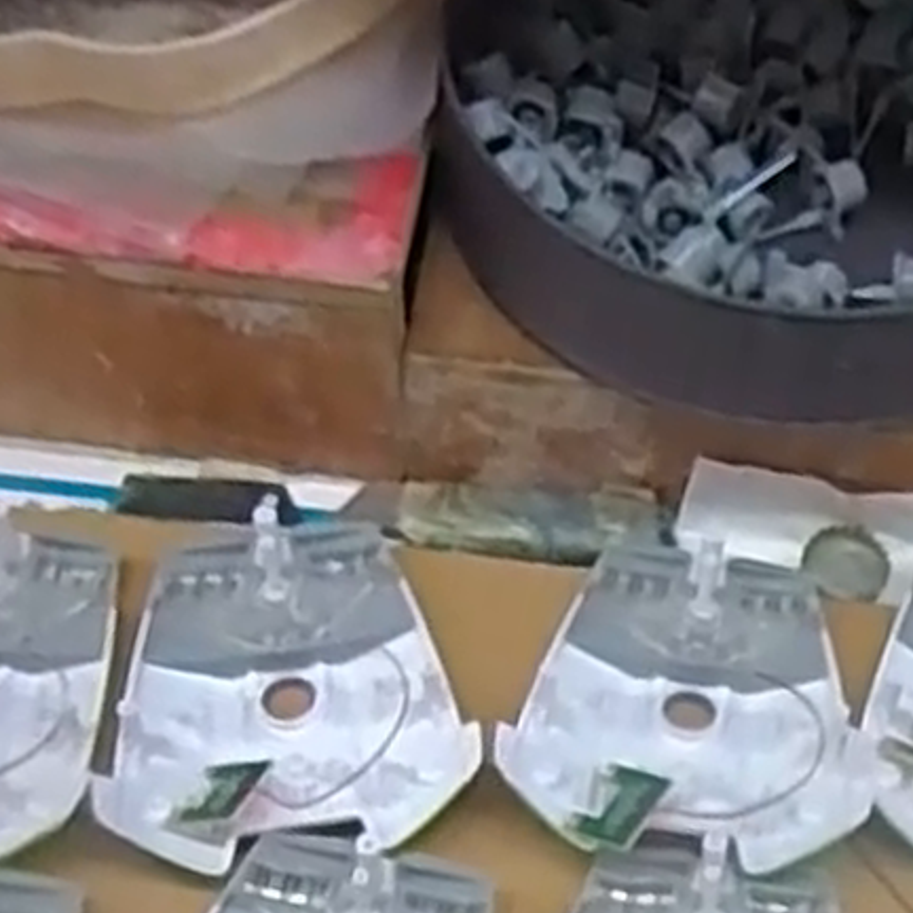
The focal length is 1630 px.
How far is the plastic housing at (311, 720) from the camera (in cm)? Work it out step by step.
Endpoints: (93, 780), (474, 777)
Real span: about 11.0 cm
Span in pixels = sqrt((474 - 93)^2 + (780 - 777)^2) = 381 px
Depth = focal length * real span / span in pixels = 1630 * 11.0 / 381 = 47.1 cm
